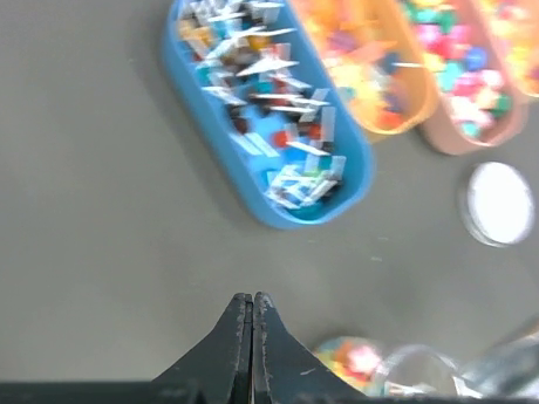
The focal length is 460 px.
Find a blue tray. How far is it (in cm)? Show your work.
Position in the image: (273, 213)
Endpoints: (202, 134), (321, 65)
Size in pixels = √((321 - 202)² + (134 - 65)²) = 138 px
Physical size ≈ 10.8 cm
Depth = focal length × physical size / size in pixels = 460 × 10.8 / 138 = 36.0 cm
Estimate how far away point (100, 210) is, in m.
0.31
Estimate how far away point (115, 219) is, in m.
0.32
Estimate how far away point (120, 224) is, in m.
0.32
